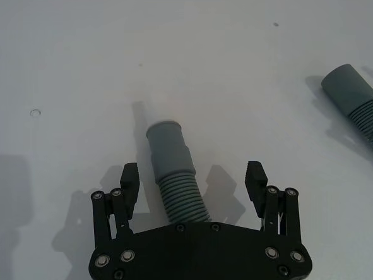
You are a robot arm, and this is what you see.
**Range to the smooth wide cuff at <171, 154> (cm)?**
16.2 centimeters

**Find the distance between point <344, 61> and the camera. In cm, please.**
25.4 centimeters

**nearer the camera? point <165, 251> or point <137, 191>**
point <165, 251>

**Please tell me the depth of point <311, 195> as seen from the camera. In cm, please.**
18.8 centimeters

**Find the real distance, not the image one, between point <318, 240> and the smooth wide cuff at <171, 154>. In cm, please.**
12.2 centimeters

